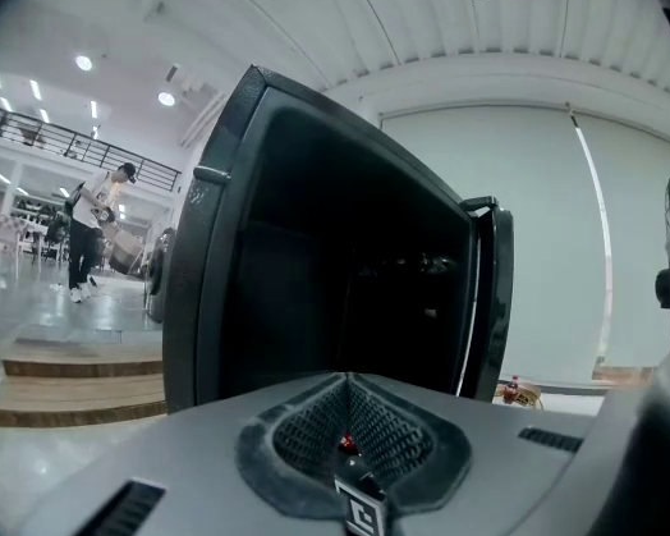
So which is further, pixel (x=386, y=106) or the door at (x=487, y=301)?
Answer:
Pixel (x=386, y=106).
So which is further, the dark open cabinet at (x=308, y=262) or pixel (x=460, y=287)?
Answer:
The dark open cabinet at (x=308, y=262).
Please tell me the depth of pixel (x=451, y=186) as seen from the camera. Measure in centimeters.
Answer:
135.5 centimeters.
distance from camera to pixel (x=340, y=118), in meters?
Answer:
0.163 meters.
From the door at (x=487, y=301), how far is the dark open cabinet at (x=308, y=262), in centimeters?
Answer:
39.1 centimeters.
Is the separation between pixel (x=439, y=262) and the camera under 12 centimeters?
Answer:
No.
